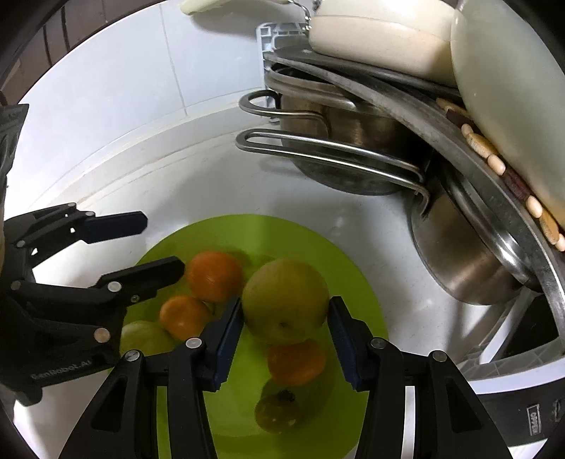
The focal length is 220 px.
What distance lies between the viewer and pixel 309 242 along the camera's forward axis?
0.169 m

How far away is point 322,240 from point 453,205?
0.344 ft

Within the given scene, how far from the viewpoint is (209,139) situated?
0.298 m

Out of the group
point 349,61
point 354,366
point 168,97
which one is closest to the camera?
point 354,366

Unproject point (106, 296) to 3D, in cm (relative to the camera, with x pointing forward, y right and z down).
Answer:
(7.1, -8.0, 2.4)

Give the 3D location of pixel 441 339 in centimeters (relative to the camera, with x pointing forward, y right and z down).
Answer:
(13.5, 13.0, 8.1)

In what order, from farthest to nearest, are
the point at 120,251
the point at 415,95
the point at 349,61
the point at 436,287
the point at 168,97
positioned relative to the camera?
the point at 168,97 → the point at 120,251 → the point at 436,287 → the point at 349,61 → the point at 415,95

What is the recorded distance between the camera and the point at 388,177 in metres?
0.146

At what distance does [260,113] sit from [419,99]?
0.117 metres

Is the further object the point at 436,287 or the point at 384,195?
the point at 384,195

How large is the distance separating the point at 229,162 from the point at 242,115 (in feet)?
0.315

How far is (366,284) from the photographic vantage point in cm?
14.6

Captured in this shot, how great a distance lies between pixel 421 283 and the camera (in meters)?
0.164

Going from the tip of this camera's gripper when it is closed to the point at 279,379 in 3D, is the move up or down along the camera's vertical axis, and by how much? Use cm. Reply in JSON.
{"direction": "down", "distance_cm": 4.5}

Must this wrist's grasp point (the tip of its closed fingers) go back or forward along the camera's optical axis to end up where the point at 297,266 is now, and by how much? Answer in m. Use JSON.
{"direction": "back", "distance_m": 0.023}

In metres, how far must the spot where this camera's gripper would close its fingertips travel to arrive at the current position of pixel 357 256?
0.085

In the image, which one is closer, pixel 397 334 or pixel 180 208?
pixel 397 334

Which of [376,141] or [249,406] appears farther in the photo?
[376,141]

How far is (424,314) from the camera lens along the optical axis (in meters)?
0.149

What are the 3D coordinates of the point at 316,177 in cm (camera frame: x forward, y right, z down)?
(22.7, 3.4, -7.0)

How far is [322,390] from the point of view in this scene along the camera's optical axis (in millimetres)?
118

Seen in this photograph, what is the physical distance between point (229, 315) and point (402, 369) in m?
0.078

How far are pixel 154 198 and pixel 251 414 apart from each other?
25.3 cm

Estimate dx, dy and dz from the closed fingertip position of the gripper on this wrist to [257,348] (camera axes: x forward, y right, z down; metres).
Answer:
(0.010, -0.021, 0.038)

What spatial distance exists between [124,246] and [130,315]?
9.6cm

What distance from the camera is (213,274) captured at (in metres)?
0.133

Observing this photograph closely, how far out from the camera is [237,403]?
0.384 feet
